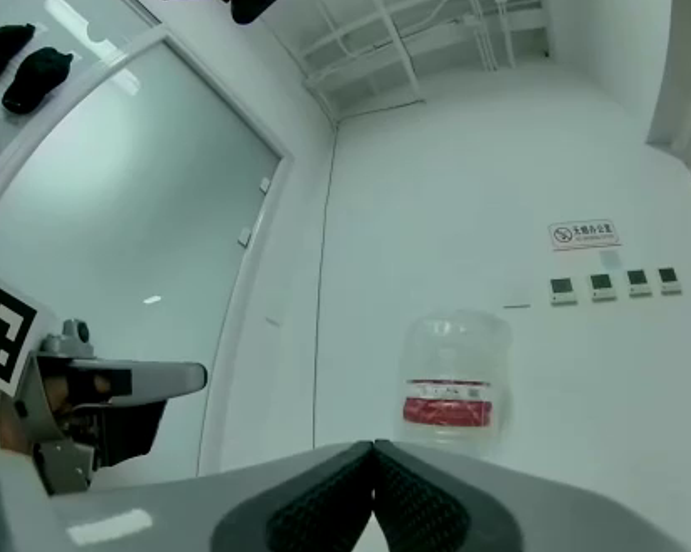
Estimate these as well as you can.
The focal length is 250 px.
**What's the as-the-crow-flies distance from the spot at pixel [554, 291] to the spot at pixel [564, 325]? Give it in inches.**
4.6 inches

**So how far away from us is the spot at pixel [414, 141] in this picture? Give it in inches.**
53.7 inches

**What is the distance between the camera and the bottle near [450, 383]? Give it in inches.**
19.1 inches

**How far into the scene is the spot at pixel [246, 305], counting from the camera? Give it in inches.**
41.3 inches

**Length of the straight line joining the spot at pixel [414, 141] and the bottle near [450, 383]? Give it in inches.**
53.3 inches

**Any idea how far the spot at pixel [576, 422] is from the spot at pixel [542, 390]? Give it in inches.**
5.4 inches

